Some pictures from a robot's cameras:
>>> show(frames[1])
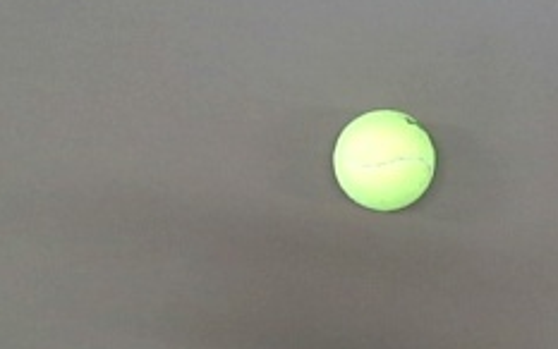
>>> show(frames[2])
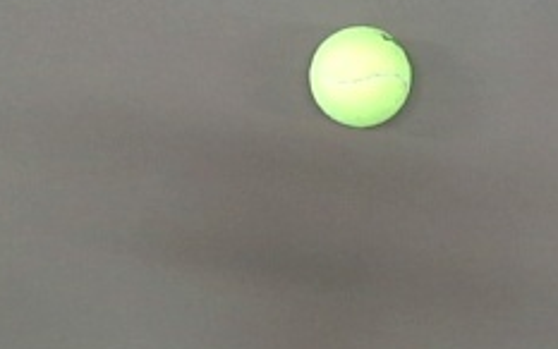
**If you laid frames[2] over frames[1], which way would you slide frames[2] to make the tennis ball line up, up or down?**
Down.

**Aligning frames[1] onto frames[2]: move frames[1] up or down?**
Up.

